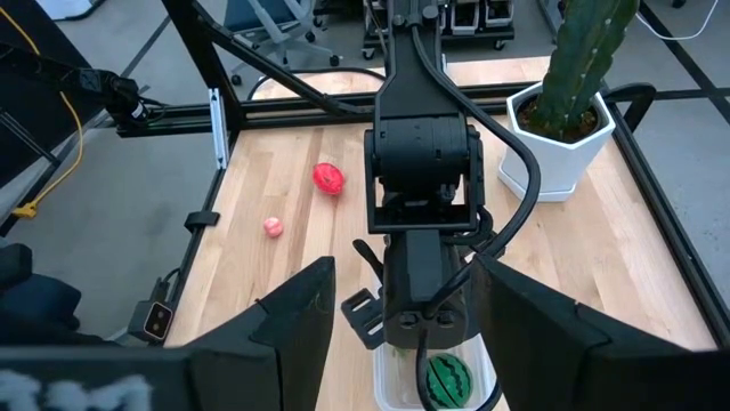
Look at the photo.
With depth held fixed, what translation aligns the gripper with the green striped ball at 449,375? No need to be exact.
That's 8 cm to the right and 27 cm down.
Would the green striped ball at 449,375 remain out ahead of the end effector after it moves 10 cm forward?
yes
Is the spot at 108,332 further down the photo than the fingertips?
Yes.
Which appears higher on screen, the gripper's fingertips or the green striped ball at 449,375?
The gripper's fingertips are higher in the picture.
